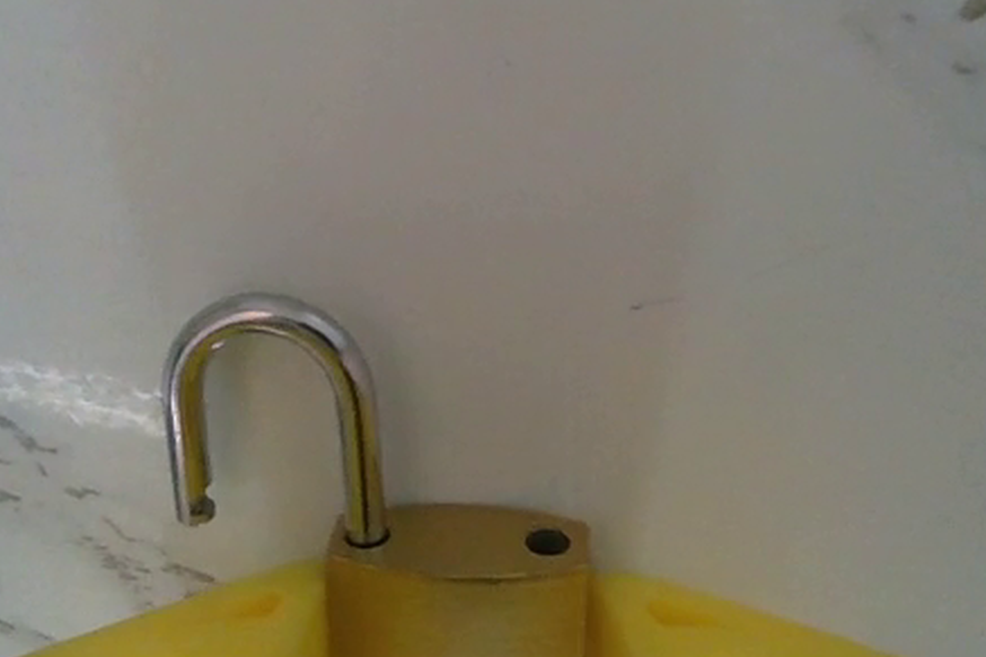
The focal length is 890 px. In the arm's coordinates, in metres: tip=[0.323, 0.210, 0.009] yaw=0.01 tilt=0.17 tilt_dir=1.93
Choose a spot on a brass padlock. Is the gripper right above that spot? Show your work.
Brass padlock: pixel (456, 640)
Spot straight below the gripper: (465, 607)
Offset right in the picture ≈ 0.000 m
Offset up in the picture ≈ 0.004 m
Picture right, in the arm's axes = (cos(yaw), sin(yaw)) = (cos(0.01), sin(0.01)) = (1.000, 0.010)
Picture up, in the arm's axes = (-sin(yaw), cos(yaw)) = (-0.010, 1.000)
Move = offset right * picture right + offset up * picture up = 0.000 * (1.000, 0.010) + 0.004 * (-0.010, 1.000) = (0.000, 0.004) m
New position = tip + move = (0.323, 0.210) + (0.000, 0.004) = (0.323, 0.214) m
Distance to move = sqrt(0.000^2 + 0.004^2) = 0.004 m
Lined up (within 0.02 m)? 0.004 < 0.02, so yes
